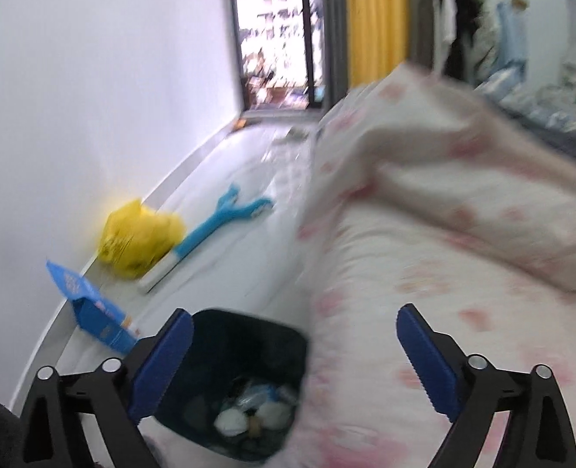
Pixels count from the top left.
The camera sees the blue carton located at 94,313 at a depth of 48.8 centimeters.
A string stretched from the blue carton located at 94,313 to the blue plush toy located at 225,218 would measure 66.1 centimeters.
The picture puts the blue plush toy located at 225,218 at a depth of 106.7 centimeters.
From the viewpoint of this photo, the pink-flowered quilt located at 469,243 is 26.0 centimeters away.
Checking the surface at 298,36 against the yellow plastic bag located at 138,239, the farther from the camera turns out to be the surface at 298,36.
